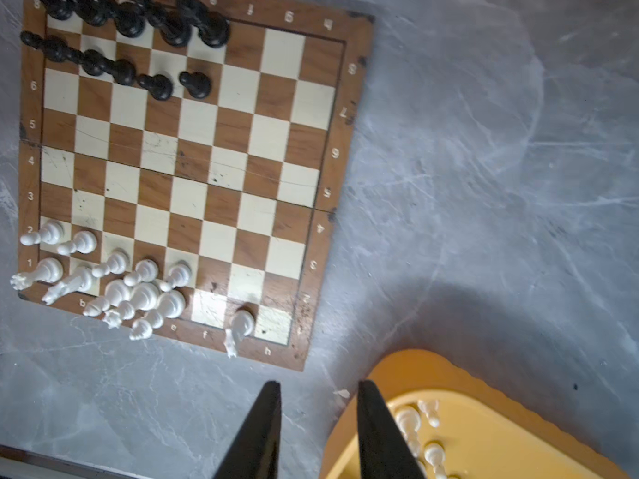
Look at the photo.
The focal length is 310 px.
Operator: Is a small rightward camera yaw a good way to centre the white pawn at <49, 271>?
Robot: no
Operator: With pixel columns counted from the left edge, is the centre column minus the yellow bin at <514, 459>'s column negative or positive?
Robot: negative
